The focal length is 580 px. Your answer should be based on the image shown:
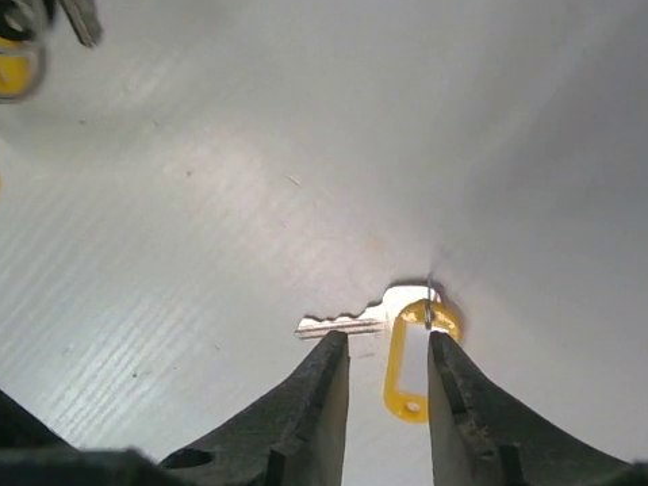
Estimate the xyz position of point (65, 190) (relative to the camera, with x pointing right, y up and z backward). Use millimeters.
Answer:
(-87, 18, -210)

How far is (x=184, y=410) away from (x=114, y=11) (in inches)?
5.64

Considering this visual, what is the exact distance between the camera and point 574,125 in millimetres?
159

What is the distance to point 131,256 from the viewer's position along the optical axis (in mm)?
213

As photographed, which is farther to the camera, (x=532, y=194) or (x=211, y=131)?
(x=211, y=131)

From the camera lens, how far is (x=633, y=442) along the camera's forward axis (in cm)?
18.8

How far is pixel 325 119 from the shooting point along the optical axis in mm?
178

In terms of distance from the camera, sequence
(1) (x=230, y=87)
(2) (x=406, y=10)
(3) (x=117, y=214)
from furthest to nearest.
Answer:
(3) (x=117, y=214), (1) (x=230, y=87), (2) (x=406, y=10)

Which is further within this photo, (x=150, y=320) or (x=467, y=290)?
(x=150, y=320)

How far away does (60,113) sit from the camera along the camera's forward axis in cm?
20.0

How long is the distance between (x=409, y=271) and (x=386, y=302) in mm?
14

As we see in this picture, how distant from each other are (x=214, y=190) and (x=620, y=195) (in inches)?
4.96

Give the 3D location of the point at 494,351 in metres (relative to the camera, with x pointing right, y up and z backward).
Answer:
(0.058, -0.036, -0.189)

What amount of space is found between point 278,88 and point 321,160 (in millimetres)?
24

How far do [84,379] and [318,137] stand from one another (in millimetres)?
140

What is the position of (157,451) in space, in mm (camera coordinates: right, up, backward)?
(-68, -86, -245)

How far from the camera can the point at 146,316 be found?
8.70 inches

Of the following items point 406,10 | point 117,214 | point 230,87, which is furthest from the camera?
point 117,214

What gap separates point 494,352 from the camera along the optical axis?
190mm

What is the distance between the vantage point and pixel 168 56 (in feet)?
0.60

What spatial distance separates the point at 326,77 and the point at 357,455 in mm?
138

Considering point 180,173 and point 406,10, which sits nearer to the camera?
point 406,10

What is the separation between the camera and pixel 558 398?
7.46 inches
